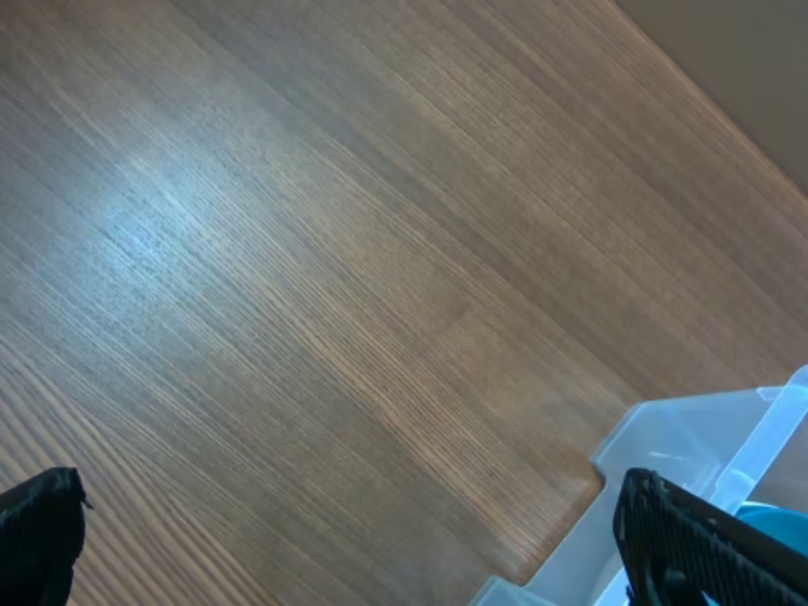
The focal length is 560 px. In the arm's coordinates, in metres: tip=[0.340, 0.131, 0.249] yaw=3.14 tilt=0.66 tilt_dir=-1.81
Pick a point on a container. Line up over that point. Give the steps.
Container: at (769, 435)
Spot straight below the gripper: (275, 426)
Gap right in the picture ≈ 0.224 m
Gap up in the picture ≈ 0.001 m
Picture right, in the arm's axes = (cos(yaw), sin(yaw)) = (cos(3.14), sin(3.14)) = (-1.000, 0.002)
Picture up, in the arm's axes = (-sin(yaw), cos(yaw)) = (-0.002, -1.000)
Move = gap right × picture right + gap up × picture up = 0.224 × (-1.000, 0.002) + 0.001 × (-0.002, -1.000) = (-0.224, -0.001) m
Goal = tip + move = (0.340, 0.131) + (-0.224, -0.001) = (0.116, 0.130) m
Distance to move = √((-0.224)² + (-0.001)²) = 0.224 m
Lined up before the move (within 0.02 m)? 0.224 ≥ 0.02, so no
